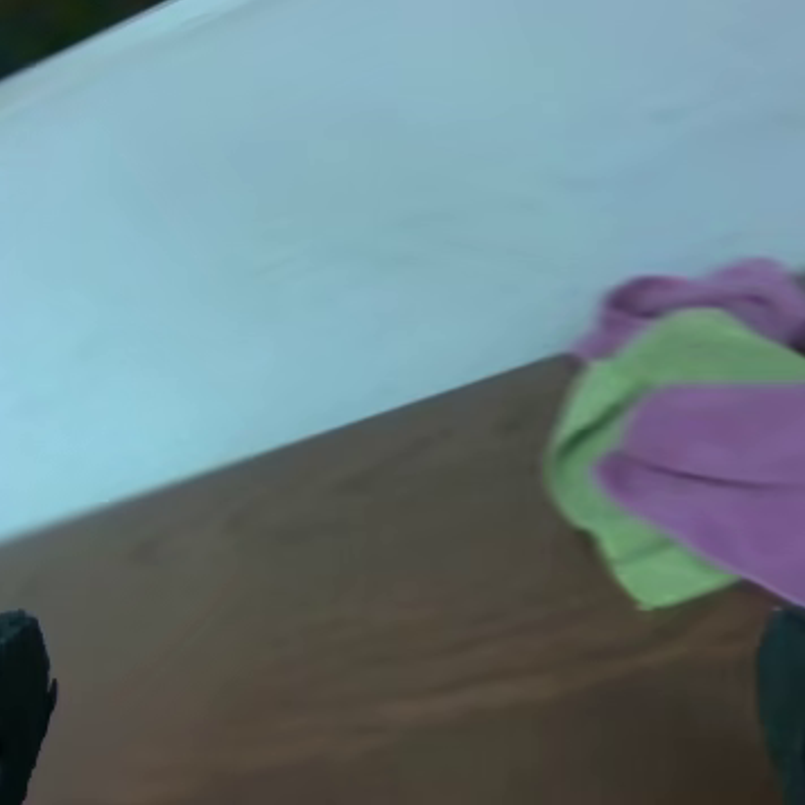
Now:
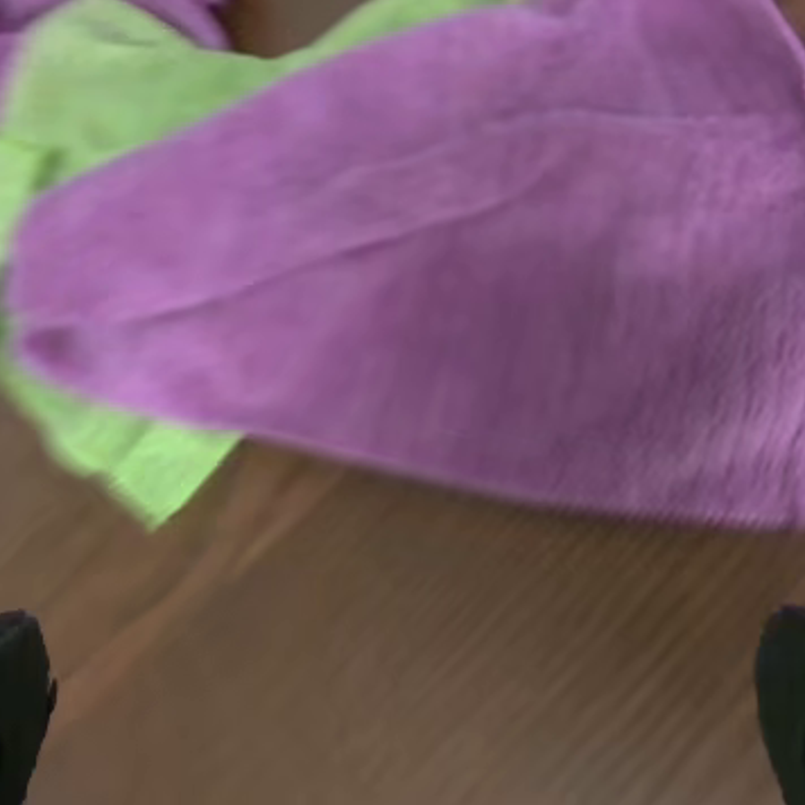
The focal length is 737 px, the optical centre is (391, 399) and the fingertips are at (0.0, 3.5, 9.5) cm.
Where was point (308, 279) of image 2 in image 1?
out of view
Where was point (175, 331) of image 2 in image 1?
[714, 493]
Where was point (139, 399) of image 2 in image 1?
[669, 524]
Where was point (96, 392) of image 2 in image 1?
[637, 510]
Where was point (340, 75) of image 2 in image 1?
out of view
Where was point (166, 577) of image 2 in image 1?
[639, 642]
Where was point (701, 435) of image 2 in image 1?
out of view
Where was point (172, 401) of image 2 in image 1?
[694, 534]
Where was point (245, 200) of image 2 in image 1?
out of view
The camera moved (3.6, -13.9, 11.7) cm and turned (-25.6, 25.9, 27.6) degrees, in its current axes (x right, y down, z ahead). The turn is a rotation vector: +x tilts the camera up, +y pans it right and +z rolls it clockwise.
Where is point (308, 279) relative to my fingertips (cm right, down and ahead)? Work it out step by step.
In image 1: out of view, so can't triangulate
Depth by eye ≈ 26.8 cm
Right of the camera = (x - centre x) · depth / focal length = (308 - 391) · 26.8 / 737 = -3.0 cm
Down from the camera = (y - centre y) · depth / focal length = (279 - 399) · 26.8 / 737 = -4.4 cm
Offset = (right, down, depth) - fingertips = (-3.0, -4.4, 26.8) - (0.0, 3.5, 9.5) = (-3.0, -7.9, 17.3) cm
If I closed now, would that point be between the fingertips? no
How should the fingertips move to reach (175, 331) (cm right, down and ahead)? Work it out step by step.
In image 1: (714, 493)
Lens distortion: small
Corrected for the turn = (714, 493) rotated by (25.6, -25.9, -27.6) degrees = (305, 86)
Disparity in y = 86 - 331 = -245 px
Pixels from centre = 86 - 399 = -313 px
Depth = (focal length · move down - pixels from centre · move ahead) / disparity = (737 · (-13.9) - (-313) · 11.7) / (-245) = (-10244.3 - (-3662.1)) / (-245) = -6582.2 / (-245) = 26.9 cm
Right of the camera = (x - centre x) · depth / focal length = (175 - 391) · 26.9 / 737 = -7.9 cm
Down from the camera = (y - centre y) · depth / focal length = (331 - 399) · 26.9 / 737 = -2.5 cm
Offset = (right, down, depth) - fingertips = (-7.9, -2.5, 26.9) - (0.0, 3.5, 9.5) = (-7.9, -6.0, 17.4) cm
If I closed now, would that point be between the fingertips? no
